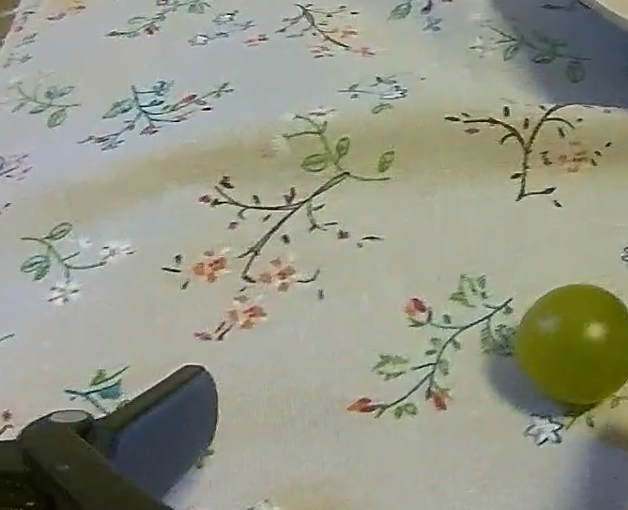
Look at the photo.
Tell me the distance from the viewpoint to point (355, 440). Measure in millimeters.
165 mm
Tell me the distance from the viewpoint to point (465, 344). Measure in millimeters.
180 mm
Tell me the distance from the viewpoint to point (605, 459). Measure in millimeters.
153 mm
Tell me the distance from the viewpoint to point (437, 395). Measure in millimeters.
171 mm
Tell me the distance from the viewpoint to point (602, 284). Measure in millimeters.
187 mm
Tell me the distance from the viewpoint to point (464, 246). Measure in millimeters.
201 mm
